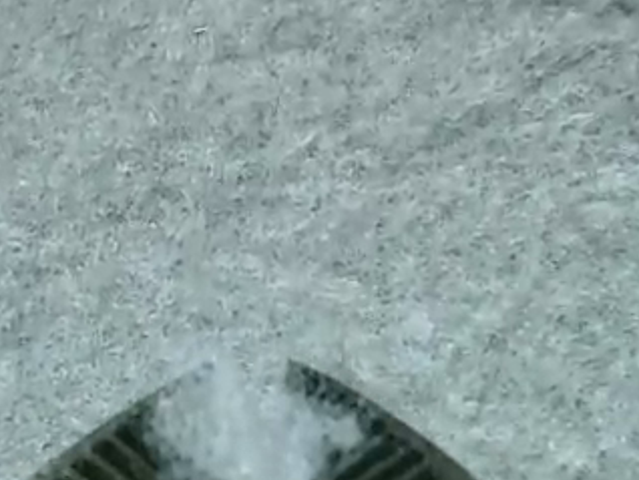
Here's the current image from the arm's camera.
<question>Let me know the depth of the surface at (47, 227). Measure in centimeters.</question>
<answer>Depth: 21.4 cm.</answer>
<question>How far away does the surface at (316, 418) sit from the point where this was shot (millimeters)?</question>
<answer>114 mm, roughly.</answer>
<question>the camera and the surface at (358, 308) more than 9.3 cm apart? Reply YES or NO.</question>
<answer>YES</answer>
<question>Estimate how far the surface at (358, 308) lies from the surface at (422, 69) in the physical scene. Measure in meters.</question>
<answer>Straight line: 0.056 m.</answer>
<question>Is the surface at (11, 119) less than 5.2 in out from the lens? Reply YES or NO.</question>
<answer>NO</answer>
